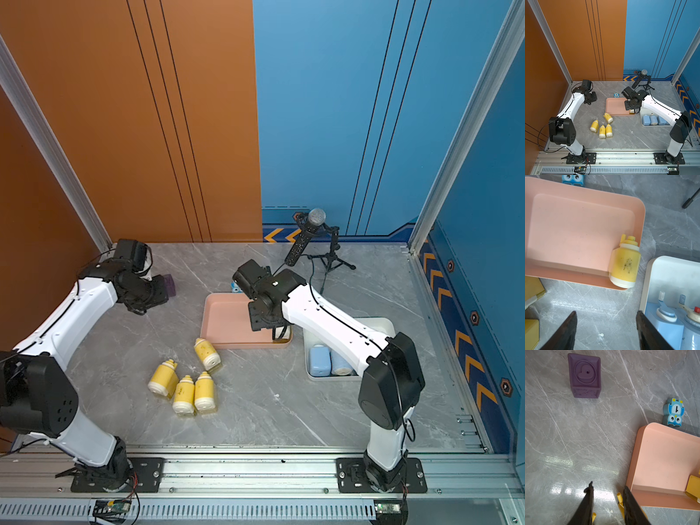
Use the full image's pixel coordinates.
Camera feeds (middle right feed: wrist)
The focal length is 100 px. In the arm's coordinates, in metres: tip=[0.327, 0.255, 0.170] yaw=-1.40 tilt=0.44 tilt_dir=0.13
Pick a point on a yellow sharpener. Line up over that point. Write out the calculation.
Yellow sharpener: at (625, 261)
Going straight down, the gripper lands at: (606, 282)
Gap right in the image ≈ 0.032 m
Gap up in the image ≈ 0.047 m
Image right, in the arm's axes = (cos(yaw), sin(yaw)) = (cos(-1.40), sin(-1.40)) = (0.170, -0.985)
Image up, in the arm's axes = (-sin(yaw), cos(yaw)) = (0.985, 0.170)
Move = gap right * image right + gap up * image up = 0.032 * (0.170, -0.985) + 0.047 * (0.985, 0.170) = (0.052, -0.024) m
Target = tip + move = (0.327, 0.255) + (0.052, -0.024) = (0.379, 0.231) m
Length of the move = sqrt(0.052^2 + (-0.024)^2) = 0.057 m
Already lined up (within 0.02 m)? 0.057 >= 0.02, so no
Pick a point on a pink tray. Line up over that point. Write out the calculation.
Pink tray: at (575, 192)
Going straight down, the gripper lands at: (606, 282)
Gap right in the image ≈ -0.068 m
Gap up in the image ≈ 0.186 m
Image right, in the arm's axes = (cos(yaw), sin(yaw)) = (cos(-1.40), sin(-1.40)) = (0.170, -0.985)
Image up, in the arm's axes = (-sin(yaw), cos(yaw)) = (0.985, 0.170)
Move = gap right * image right + gap up * image up = -0.068 * (0.170, -0.985) + 0.186 * (0.985, 0.170) = (0.172, 0.099) m
Target = tip + move = (0.327, 0.255) + (0.172, 0.099) = (0.499, 0.354) m
Length of the move = sqrt(0.172^2 + 0.099^2) = 0.198 m
Already lined up (within 0.02 m)? 0.198 >= 0.02, so no
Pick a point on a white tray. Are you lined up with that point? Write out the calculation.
White tray: at (689, 271)
Going straight down, the gripper lands at: (606, 282)
Gap right in the image ≈ 0.216 m
Gap up in the image ≈ 0.019 m
Image right, in the arm's axes = (cos(yaw), sin(yaw)) = (cos(-1.40), sin(-1.40)) = (0.170, -0.985)
Image up, in the arm's axes = (-sin(yaw), cos(yaw)) = (0.985, 0.170)
Move = gap right * image right + gap up * image up = 0.216 * (0.170, -0.985) + 0.019 * (0.985, 0.170) = (0.055, -0.210) m
Target = tip + move = (0.327, 0.255) + (0.055, -0.210) = (0.382, 0.045) m
Length of the move = sqrt(0.055^2 + (-0.210)^2) = 0.217 m
Lined up (within 0.02 m)? 0.217 >= 0.02, so no
